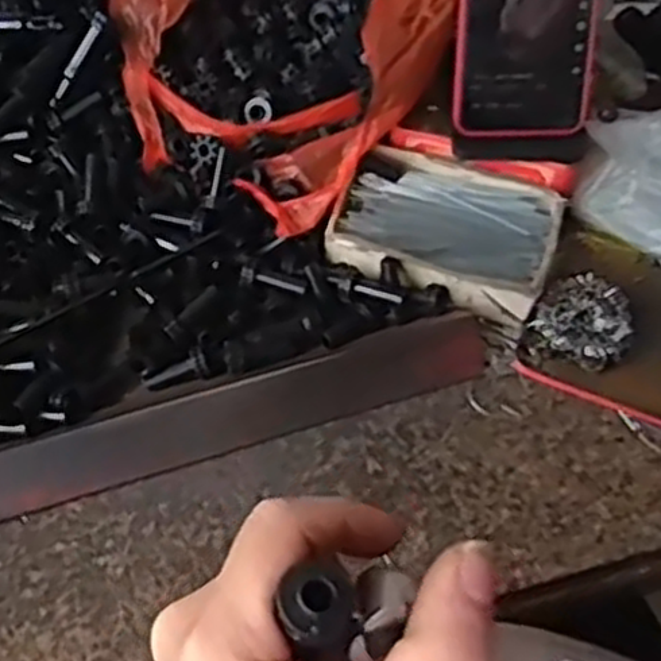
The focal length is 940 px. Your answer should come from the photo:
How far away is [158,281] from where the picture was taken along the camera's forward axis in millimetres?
542

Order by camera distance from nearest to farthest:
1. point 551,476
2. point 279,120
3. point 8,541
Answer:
1. point 8,541
2. point 551,476
3. point 279,120

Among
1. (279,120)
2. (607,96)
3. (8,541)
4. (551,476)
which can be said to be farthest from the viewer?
(607,96)

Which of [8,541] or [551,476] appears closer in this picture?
[8,541]

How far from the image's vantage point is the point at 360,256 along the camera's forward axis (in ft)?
1.829

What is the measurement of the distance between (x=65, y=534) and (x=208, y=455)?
0.086 metres

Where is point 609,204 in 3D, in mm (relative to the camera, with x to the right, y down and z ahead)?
(171, -79, 608)

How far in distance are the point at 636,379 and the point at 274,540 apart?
1.211 feet

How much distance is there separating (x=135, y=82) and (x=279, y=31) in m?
0.102

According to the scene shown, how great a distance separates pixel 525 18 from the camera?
0.554 metres

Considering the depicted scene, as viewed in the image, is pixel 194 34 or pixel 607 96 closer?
pixel 194 34

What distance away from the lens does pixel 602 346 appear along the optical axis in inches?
21.89

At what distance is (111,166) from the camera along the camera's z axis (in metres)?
0.547

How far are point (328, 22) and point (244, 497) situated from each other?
0.316 m

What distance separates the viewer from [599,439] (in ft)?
1.758

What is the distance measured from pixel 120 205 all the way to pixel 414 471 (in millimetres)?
231

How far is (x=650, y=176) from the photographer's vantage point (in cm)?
61.7

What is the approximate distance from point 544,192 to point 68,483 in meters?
0.334

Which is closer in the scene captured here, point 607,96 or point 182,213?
point 182,213

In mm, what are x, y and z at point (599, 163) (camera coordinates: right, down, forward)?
(165, -103, 605)

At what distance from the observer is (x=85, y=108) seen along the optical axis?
589 mm

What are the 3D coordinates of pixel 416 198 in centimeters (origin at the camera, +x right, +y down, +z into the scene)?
(5.2, -8.1, 59.1)

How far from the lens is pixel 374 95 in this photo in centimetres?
57.8
